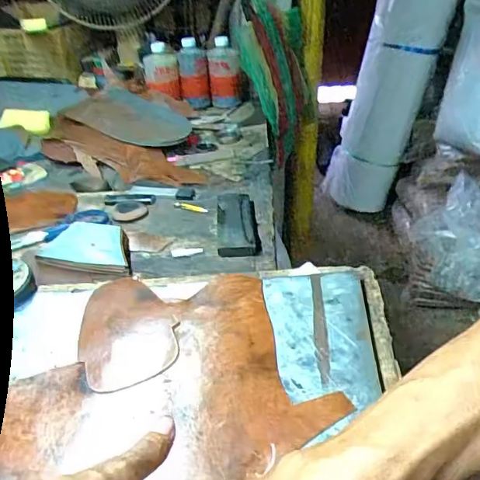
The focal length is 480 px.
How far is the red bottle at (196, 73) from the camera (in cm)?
111.9
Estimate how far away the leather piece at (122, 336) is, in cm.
51.6
